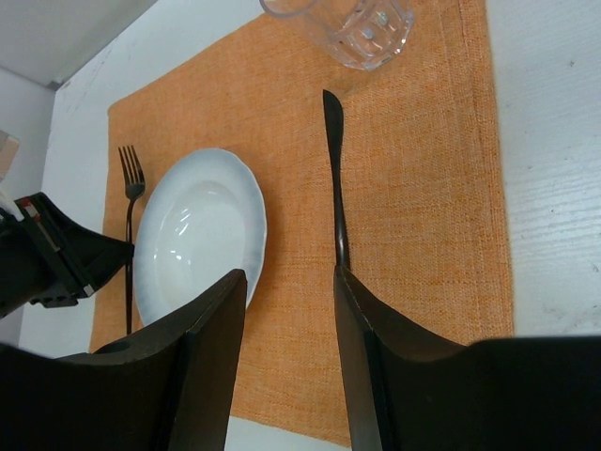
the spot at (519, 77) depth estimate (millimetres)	228
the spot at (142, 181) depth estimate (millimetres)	446
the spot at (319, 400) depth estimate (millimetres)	259
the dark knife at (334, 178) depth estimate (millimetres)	281
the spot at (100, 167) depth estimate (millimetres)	550
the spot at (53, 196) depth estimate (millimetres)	646
